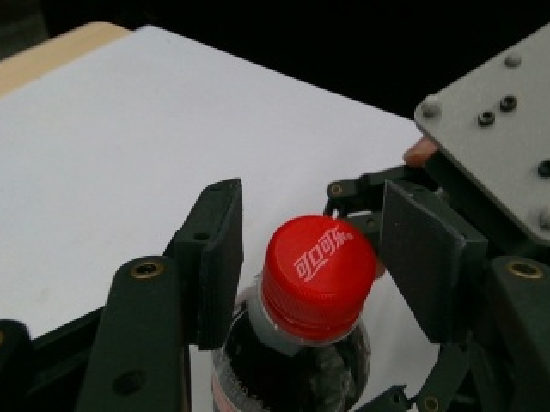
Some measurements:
[request] What's the grasp width for the red cap?
[reply] 31 mm
[request] How far off is the red cap from whoever took this picture?
[reply] 107 mm
